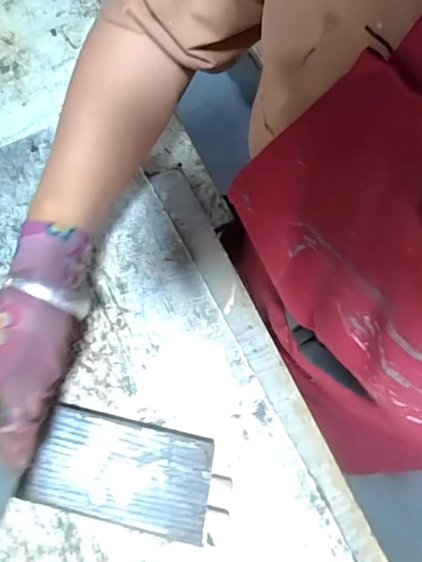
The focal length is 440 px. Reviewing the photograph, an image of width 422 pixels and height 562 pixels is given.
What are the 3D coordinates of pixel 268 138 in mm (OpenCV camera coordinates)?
(29, -73, 225)

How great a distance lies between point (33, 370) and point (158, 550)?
17.7 cm

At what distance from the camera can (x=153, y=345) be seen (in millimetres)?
375

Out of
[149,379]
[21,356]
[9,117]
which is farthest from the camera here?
[9,117]

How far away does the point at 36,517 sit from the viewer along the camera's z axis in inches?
13.25

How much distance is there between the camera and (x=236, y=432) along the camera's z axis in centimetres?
37.0

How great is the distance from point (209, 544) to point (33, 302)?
219mm

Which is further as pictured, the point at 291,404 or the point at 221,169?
the point at 221,169

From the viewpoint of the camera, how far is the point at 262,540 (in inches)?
14.08

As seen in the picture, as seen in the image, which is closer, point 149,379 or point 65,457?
point 65,457

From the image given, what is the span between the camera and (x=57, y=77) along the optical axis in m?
0.438

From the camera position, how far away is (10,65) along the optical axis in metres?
0.439

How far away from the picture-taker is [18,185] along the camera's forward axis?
39.0 centimetres

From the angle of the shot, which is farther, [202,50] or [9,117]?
[9,117]

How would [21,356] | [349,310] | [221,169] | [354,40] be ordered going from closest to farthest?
[354,40], [349,310], [21,356], [221,169]

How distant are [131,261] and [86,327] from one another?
0.069m

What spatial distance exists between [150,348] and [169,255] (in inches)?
3.22

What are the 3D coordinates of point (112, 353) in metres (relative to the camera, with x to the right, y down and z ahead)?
(-0.083, 0.058, 0.369)

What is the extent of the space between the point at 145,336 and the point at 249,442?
11.1 centimetres

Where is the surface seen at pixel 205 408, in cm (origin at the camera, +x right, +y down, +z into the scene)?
(-0.8, 9.7, 37.1)

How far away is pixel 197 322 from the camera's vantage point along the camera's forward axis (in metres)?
0.383

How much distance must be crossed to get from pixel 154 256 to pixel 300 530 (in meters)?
0.228

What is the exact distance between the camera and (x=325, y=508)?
1.211 ft
